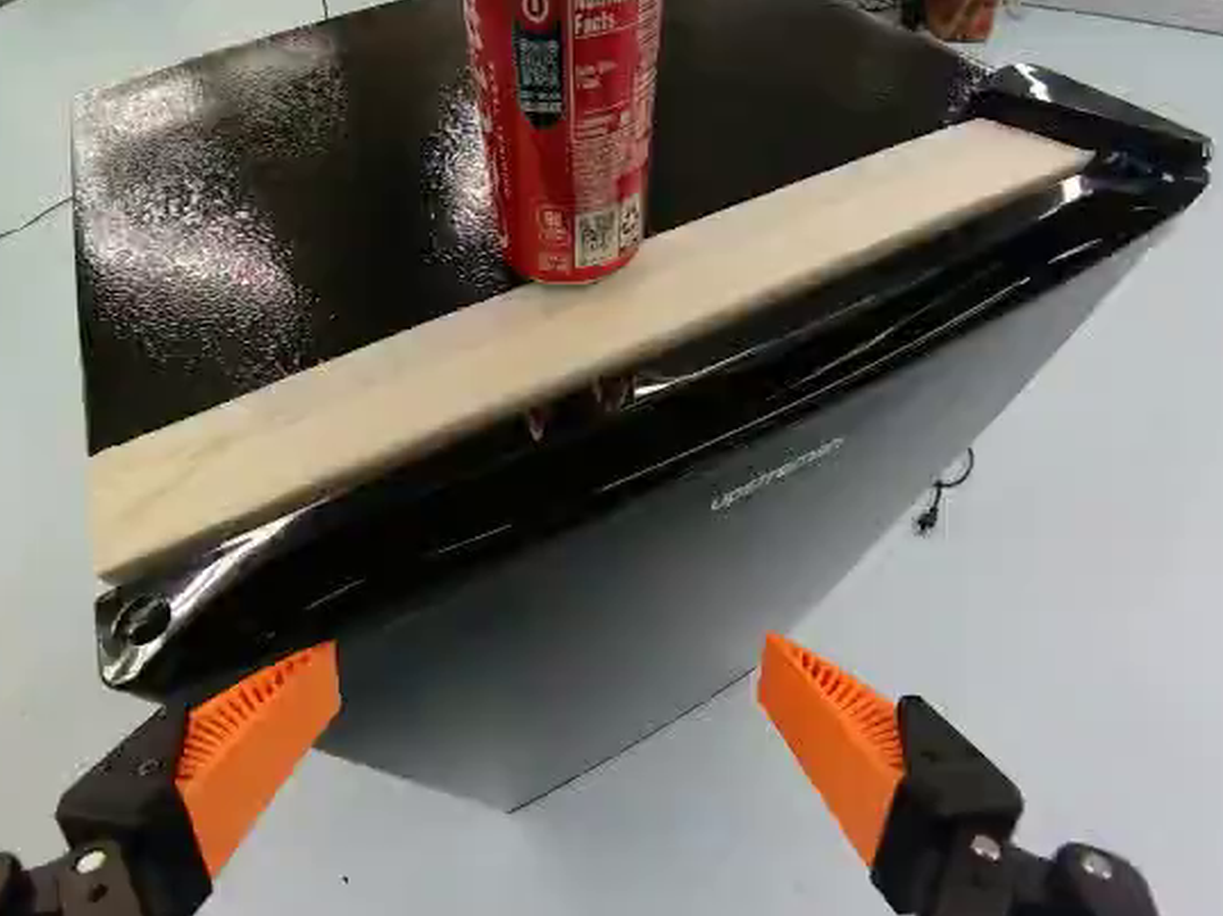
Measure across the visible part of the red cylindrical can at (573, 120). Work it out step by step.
Physical size ≈ 5.3 cm
Edge pixels: (485, 120), (651, 120)
Apparent size = 651 − 485 = 166 px
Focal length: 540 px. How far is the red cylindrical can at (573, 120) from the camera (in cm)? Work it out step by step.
Distance from the camera = focal length × physical size / apparent size = 540 × 5.3 / 166 = 17.2 cm
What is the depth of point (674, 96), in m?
0.291
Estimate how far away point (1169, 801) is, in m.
0.803
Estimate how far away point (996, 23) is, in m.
2.219
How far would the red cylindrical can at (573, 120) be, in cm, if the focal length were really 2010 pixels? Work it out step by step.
Distance from the camera = focal length × physical size / apparent size = 2010 × 5.3 / 166 = 64.2 cm
